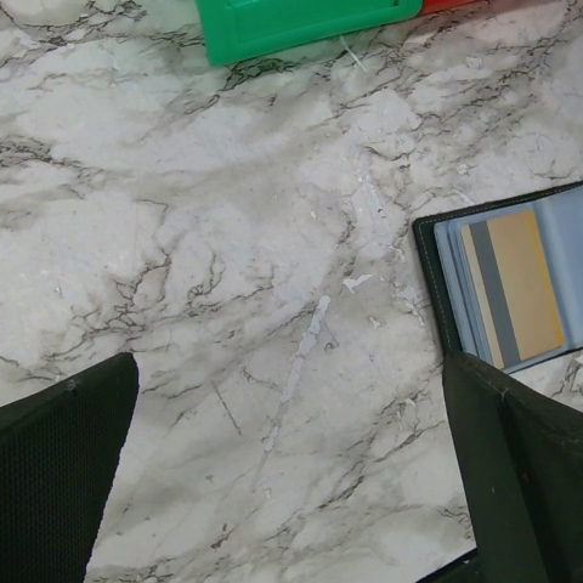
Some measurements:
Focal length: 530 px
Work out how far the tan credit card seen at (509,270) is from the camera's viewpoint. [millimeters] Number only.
311
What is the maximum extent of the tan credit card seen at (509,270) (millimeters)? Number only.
85
